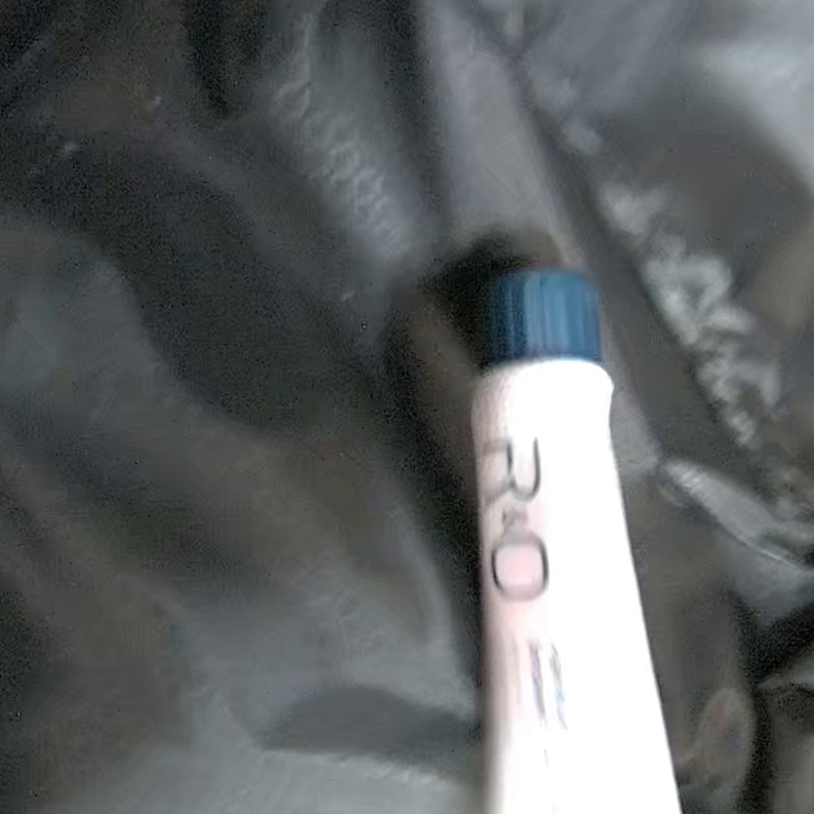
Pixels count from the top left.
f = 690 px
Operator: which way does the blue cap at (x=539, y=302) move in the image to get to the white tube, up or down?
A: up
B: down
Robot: B
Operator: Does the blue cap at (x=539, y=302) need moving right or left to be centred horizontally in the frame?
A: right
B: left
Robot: B
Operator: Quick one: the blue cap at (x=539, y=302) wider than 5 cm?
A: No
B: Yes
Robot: A
